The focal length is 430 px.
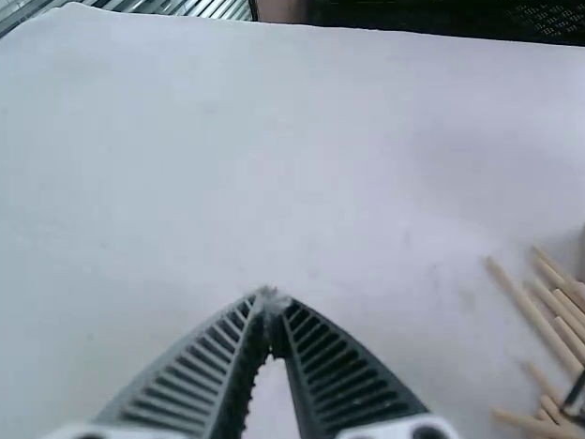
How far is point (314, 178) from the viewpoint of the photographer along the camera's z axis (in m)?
0.270

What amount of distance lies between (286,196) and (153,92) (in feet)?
0.480

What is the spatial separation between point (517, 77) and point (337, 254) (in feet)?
0.666

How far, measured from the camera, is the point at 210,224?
25.4 cm

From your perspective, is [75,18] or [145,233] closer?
[145,233]

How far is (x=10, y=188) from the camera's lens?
27.7cm

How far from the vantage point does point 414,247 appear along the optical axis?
23.9cm

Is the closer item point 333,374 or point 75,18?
point 333,374

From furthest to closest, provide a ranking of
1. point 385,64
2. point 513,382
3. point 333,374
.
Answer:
point 385,64 → point 513,382 → point 333,374

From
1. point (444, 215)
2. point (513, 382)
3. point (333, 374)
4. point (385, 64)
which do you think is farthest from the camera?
point (385, 64)

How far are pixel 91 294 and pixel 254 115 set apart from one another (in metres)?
0.160

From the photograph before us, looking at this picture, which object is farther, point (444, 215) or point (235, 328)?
point (444, 215)

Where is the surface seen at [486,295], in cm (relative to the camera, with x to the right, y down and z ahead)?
(9.9, 3.9, 22.2)

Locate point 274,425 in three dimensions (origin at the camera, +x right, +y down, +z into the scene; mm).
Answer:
(-8, 91, 191)

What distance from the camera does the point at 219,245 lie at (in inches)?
9.65

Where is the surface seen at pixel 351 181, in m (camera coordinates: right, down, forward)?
(0.037, -0.024, 0.268)

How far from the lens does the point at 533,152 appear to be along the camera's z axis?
27.5 cm

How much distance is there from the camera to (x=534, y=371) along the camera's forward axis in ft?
0.647

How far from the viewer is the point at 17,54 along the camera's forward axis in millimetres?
361

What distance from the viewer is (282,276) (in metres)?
0.232

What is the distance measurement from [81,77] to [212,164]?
0.501 ft

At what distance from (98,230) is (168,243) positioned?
0.045m

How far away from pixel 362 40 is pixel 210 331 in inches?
12.15
